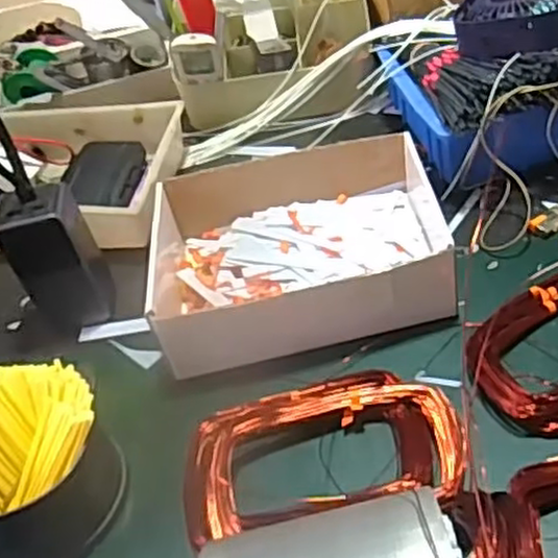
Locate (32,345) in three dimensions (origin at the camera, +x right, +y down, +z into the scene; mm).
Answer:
(-216, 53, 724)

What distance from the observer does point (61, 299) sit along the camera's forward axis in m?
0.662

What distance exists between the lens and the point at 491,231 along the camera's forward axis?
0.675 m

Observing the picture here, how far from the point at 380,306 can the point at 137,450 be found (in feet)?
0.682

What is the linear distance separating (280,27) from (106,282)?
0.368 m

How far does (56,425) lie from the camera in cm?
53.0

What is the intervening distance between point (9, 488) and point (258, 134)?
1.429ft

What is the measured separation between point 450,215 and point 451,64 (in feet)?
0.508

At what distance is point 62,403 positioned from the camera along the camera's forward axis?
0.539 m

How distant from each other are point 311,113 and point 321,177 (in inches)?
5.71

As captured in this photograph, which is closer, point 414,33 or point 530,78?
point 530,78

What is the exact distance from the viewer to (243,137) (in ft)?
2.725

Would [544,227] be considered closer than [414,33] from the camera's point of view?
Yes

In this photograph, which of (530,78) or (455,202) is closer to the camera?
(530,78)

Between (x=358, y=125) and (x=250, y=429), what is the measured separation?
43.5 centimetres

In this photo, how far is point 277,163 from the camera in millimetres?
702

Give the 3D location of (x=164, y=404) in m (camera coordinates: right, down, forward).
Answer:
(-0.085, 0.093, 0.615)

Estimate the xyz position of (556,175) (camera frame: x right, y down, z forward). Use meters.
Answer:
(0.286, -0.105, 0.708)

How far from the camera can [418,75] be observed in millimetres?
733

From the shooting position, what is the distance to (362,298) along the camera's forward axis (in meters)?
0.588

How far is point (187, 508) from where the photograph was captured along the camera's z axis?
0.543 metres
